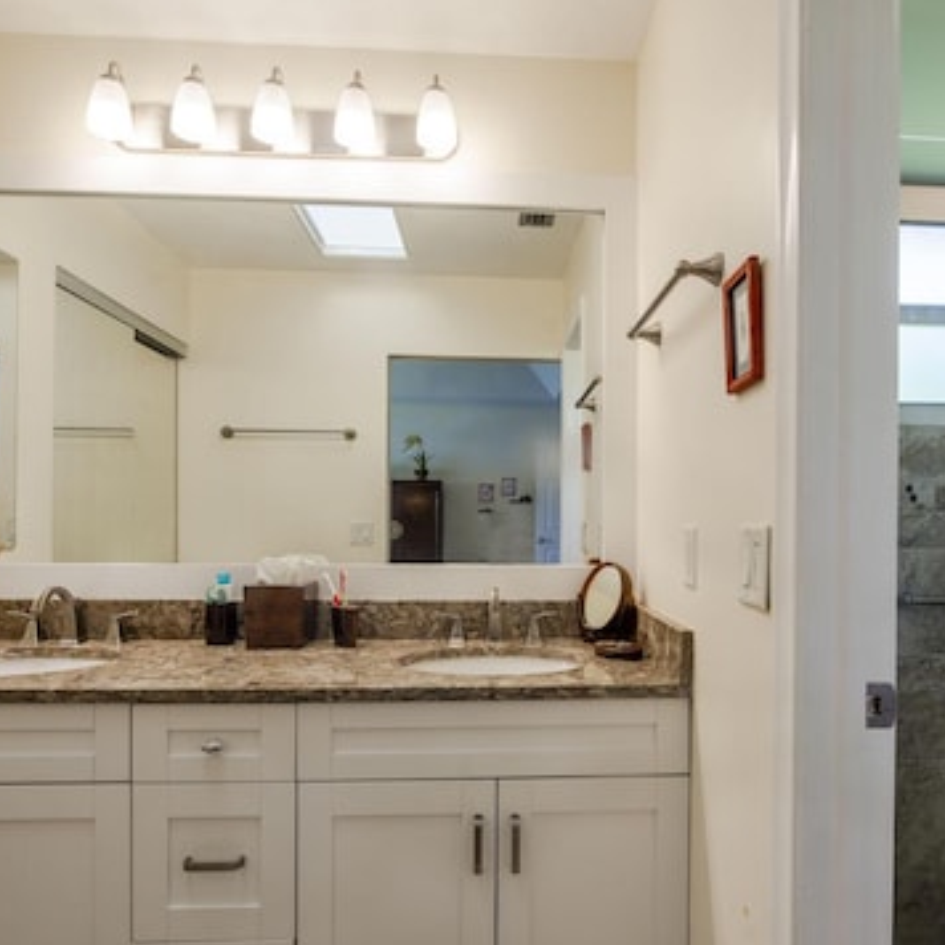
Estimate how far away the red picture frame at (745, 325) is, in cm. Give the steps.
Opposite edges: (742, 261), (744, 392)
Actual size ≈ 19.4 cm
Size in the image = √((744 - 742)² + (392 - 261)²) = 131 px
Focal length ≈ 700 px
Depth = focal length × actual size / size in the image = 700 × 19.4 / 131 = 103.7 cm
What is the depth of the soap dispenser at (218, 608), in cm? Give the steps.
Opposite edges: (219, 570), (221, 646)
Actual size ≈ 18.3 cm
Size in the image = √((221 - 219)² + (646 - 570)²) = 76 px
Depth = focal length × actual size / size in the image = 700 × 18.3 / 76 = 168.6 cm
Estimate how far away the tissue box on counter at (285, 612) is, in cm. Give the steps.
Opposite edges: (242, 616), (318, 616)
Actual size ≈ 18.2 cm
Size in the image = 318 - 242 = 76 px
Depth = focal length × actual size / size in the image = 700 × 18.2 / 76 = 167.6 cm
